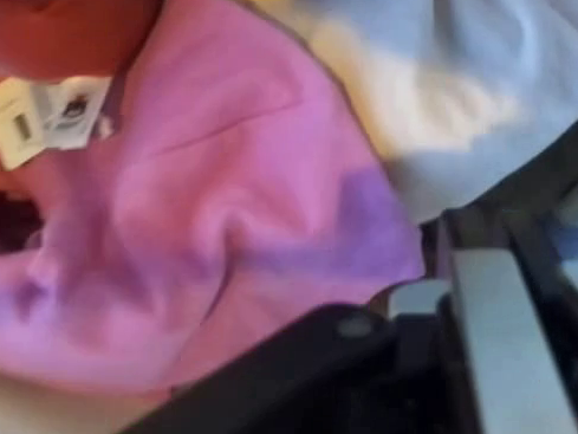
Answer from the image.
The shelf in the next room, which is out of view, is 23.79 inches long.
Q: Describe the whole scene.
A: A crumpled pink piece of fabric fills much of the view, with a pale whitish fabric to its right and something red at the top left beside some white labels. Black and grey gripper parts show at the lower right. The picture is rather blurry, and shadows fall across the fabric.
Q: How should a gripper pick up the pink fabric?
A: Pinch a raised fold and lift gently.
Q: Need to know the nearer one: the whitish garment near (450, 26) or the white labels near (43, 121).
A: whitish garment
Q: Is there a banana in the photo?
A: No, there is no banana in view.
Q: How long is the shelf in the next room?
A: 23.79 inches
Q: Out of the point at (413, 420) and the crumpled pink garment near (238, 190), which is closer in?
A: point at (413, 420)
